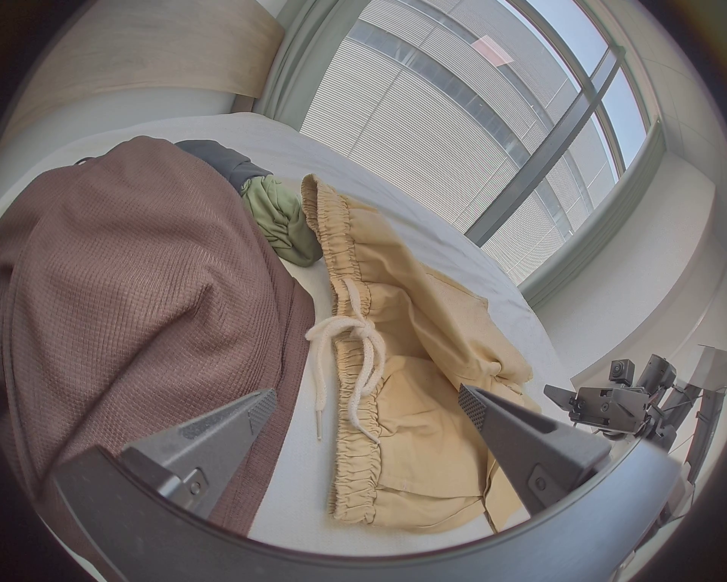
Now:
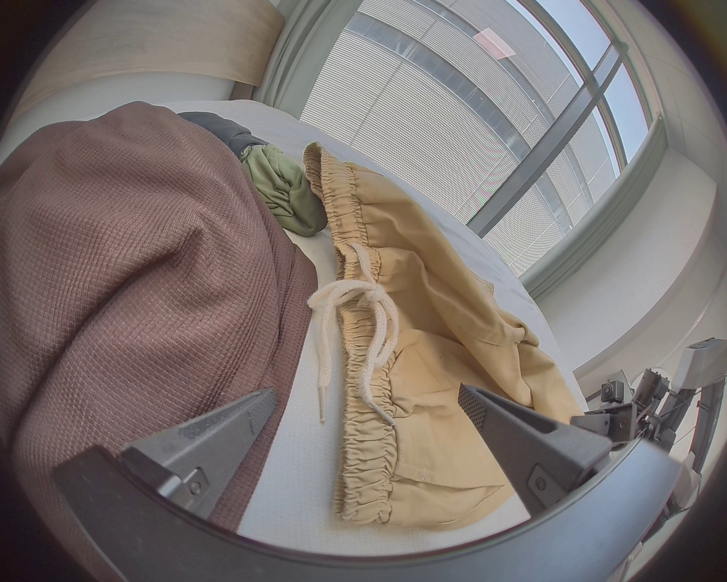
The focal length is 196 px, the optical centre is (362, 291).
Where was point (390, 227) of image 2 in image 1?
[381, 266]
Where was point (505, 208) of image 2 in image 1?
[503, 217]
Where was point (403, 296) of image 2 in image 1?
[392, 325]
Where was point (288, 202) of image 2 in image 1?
[287, 235]
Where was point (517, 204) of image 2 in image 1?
[514, 213]
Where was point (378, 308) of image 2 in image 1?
[366, 344]
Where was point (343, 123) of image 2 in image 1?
[342, 135]
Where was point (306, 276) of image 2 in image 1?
[304, 311]
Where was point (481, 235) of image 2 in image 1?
[480, 244]
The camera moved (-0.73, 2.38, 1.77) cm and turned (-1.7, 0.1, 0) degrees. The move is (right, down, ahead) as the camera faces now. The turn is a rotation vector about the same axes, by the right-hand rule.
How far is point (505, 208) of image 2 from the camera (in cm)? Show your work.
Match in image 1: (503, 217)
Lens distortion: too large to triangulate
Estimated depth ≈ 110.6 cm
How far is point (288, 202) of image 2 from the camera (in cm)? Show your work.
Match in image 1: (287, 235)
Lens distortion: too large to triangulate
Estimated depth ≈ 18.5 cm
